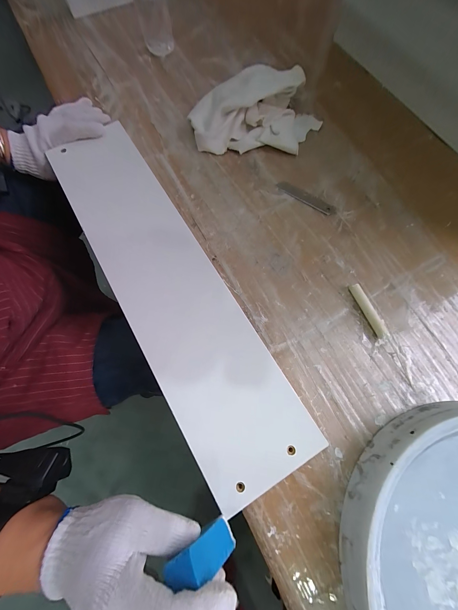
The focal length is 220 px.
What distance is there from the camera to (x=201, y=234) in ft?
1.058

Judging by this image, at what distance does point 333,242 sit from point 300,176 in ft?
0.404

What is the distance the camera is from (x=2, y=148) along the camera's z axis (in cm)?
34.4

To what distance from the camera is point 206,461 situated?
230 millimetres

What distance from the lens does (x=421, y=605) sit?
0.633 feet

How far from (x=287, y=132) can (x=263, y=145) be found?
0.133 ft

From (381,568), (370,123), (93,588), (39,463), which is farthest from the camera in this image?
(370,123)

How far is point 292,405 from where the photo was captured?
0.245m

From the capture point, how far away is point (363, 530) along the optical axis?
0.202 meters

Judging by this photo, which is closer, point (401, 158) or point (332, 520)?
point (332, 520)

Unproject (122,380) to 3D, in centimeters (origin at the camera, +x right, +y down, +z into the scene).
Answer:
(-16.1, 11.3, 33.4)

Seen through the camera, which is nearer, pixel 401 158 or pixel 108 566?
pixel 108 566

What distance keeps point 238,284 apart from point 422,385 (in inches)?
10.01

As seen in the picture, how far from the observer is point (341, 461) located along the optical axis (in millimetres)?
242

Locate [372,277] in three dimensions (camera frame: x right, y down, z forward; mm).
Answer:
(197, -38, 304)

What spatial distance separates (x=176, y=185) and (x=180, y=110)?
0.171 m

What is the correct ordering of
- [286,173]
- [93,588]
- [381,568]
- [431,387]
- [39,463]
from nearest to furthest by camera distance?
[93,588], [381,568], [39,463], [431,387], [286,173]

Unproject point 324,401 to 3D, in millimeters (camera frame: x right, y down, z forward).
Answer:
(111, 113, 259)

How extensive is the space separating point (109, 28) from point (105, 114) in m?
0.278

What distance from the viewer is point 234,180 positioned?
13.84 inches

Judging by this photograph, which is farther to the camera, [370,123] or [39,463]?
[370,123]

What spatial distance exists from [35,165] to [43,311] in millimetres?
240

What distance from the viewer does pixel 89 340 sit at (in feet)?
1.121
